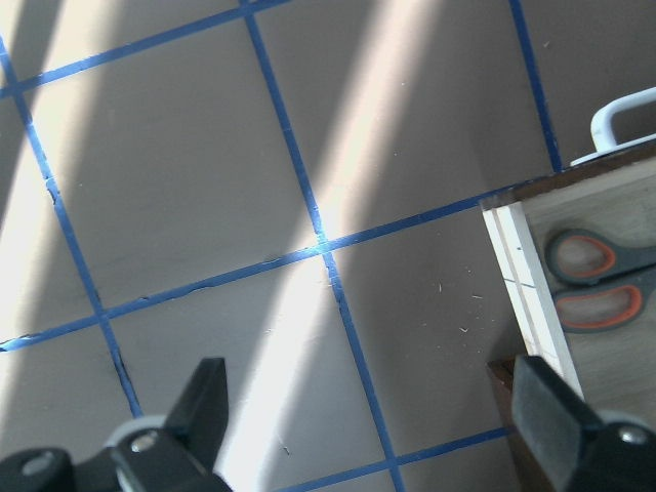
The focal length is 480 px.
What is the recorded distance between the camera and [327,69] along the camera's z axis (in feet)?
1.481

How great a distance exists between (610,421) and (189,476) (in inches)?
3.45

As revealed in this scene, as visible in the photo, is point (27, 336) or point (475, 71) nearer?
point (475, 71)

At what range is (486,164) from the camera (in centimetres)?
46.1

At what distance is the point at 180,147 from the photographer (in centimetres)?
46.1

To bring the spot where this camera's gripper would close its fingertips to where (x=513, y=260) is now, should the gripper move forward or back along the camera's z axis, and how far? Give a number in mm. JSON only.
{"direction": "forward", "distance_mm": 178}

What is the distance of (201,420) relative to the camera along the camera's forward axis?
0.114 metres

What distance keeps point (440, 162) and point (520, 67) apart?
0.377 ft

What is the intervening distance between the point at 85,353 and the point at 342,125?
13.58 inches

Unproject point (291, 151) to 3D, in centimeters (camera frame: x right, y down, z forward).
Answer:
(-4.3, -9.0, 46.1)

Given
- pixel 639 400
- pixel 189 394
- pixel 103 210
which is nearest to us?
pixel 189 394

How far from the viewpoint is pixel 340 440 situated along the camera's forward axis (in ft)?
1.625

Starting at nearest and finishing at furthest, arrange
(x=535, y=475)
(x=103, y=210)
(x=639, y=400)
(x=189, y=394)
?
(x=189, y=394) < (x=639, y=400) < (x=535, y=475) < (x=103, y=210)

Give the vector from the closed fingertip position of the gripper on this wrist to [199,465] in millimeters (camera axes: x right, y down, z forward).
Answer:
(-36, 0, -75)

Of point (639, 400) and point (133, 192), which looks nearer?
point (639, 400)

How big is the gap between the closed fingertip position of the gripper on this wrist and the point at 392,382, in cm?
34.7

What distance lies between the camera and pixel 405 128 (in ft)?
1.500

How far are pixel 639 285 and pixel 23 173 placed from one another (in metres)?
0.547

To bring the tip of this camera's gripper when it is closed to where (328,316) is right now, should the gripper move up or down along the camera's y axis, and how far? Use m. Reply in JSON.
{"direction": "down", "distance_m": 0.033}

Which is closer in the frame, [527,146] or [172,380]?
[527,146]

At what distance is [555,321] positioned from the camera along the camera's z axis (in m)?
0.311

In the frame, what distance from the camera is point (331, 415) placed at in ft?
1.614

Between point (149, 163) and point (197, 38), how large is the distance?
127 millimetres

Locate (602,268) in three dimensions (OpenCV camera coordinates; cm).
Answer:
(19.4, 1.7, 34.8)

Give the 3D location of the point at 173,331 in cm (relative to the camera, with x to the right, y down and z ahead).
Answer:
(-16.4, 8.7, 48.2)

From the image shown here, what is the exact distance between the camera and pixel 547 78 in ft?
1.479

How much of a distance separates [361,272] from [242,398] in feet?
0.585
